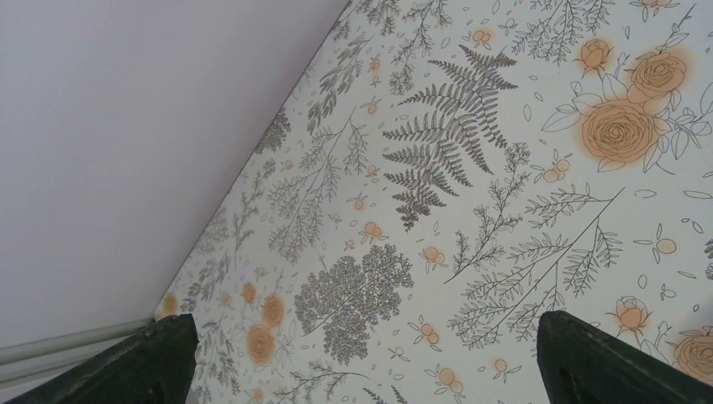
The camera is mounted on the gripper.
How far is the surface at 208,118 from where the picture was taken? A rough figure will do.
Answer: 35 cm
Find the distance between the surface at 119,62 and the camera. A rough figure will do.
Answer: 27 cm
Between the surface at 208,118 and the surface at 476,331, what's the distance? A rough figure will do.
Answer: 31 cm
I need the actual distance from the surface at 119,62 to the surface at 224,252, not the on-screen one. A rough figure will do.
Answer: 22 cm
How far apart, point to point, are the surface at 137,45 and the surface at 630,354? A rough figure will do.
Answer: 33 cm
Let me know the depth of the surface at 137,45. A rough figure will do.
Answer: 27 cm
